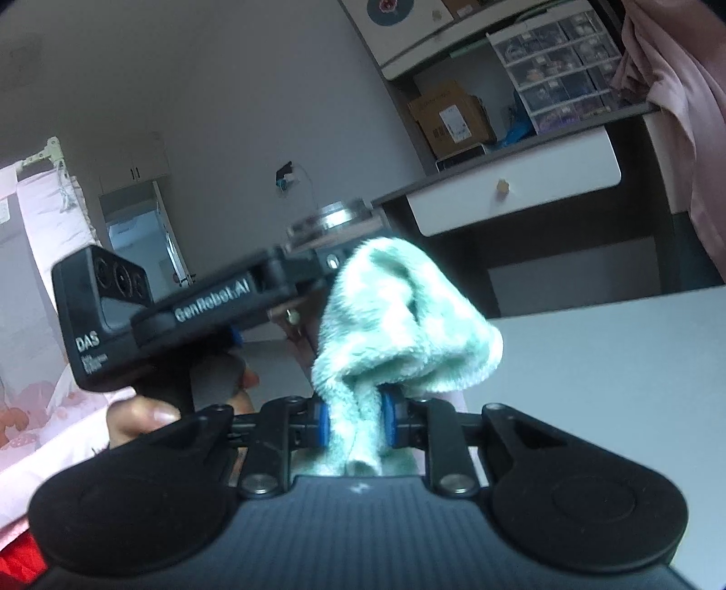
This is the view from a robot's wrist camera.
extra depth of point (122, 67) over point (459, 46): 1.15 m.
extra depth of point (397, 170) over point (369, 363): 1.37 m.
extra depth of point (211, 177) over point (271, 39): 0.92 m.
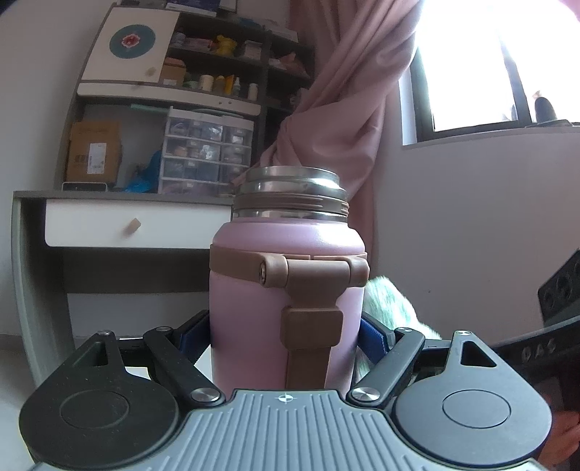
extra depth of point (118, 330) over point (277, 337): 0.99 m.
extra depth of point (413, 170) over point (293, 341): 0.72 m.
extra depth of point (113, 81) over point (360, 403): 0.72 m.
